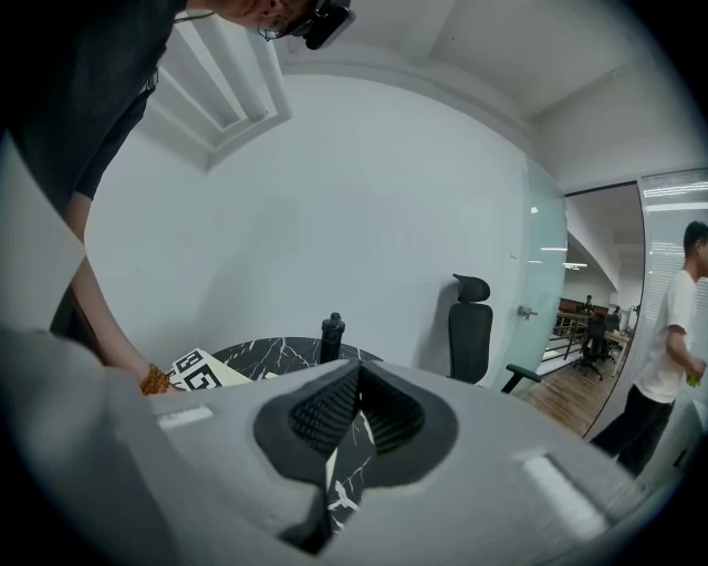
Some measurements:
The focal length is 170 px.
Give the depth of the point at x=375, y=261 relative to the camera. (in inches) roughly 39.2 inches
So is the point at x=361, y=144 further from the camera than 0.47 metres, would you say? yes
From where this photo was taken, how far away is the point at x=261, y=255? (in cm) roughly 91.8 centimetres
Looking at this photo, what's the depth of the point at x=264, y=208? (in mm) roughly 890 millimetres
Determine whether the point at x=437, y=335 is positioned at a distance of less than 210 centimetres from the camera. yes
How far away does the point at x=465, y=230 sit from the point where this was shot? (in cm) roughly 103.9 centimetres
